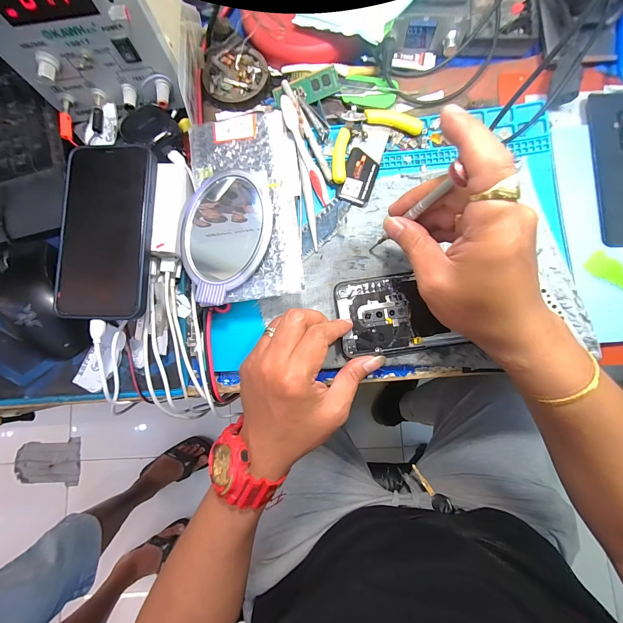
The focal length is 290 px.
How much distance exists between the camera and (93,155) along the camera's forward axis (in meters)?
0.269

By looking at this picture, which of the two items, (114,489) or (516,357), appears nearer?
(516,357)

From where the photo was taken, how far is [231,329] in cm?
28.8

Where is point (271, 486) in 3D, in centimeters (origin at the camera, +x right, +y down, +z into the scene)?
(-3.4, 14.5, 24.2)

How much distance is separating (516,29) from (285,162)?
279 millimetres

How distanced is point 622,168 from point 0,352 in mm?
645

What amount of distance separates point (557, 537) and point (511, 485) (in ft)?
0.260

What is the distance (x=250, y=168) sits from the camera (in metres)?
0.270

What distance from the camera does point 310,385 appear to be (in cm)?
22.5

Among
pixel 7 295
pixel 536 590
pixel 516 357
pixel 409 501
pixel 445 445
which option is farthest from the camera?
pixel 445 445

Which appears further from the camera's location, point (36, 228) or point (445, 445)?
point (445, 445)

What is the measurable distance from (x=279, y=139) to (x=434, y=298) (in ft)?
0.684

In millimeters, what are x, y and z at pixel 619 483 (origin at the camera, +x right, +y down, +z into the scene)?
(224, 126, 212)

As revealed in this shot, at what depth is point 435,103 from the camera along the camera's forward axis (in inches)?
12.01

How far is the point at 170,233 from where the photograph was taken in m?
0.273

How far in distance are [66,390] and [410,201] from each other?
14.66 inches

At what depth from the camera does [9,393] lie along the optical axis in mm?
302

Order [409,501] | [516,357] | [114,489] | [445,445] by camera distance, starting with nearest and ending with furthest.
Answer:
[516,357] < [409,501] < [445,445] < [114,489]

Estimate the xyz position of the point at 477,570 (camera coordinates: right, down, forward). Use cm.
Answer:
(17.3, 27.0, 30.4)

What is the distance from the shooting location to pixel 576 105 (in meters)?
0.290

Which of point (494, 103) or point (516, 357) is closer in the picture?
point (516, 357)

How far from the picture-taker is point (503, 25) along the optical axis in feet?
0.979

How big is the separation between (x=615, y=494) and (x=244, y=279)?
1.085 feet
